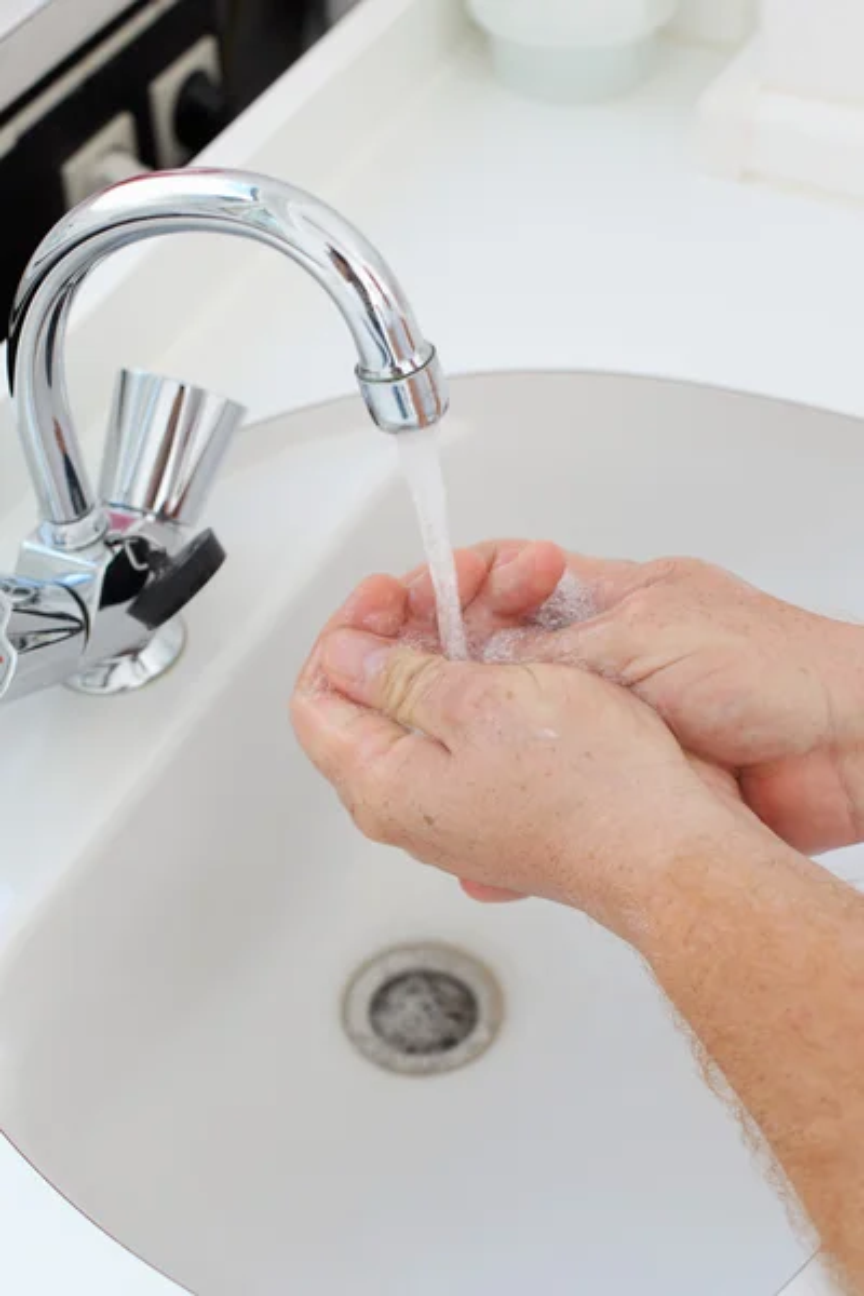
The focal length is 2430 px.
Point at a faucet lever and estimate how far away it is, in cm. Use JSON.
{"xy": [165, 446], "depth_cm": 83.5}
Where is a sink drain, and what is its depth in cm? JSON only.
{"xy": [422, 1009], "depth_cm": 96.8}
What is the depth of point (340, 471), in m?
0.97
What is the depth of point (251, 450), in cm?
97.0
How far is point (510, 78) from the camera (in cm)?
113.4
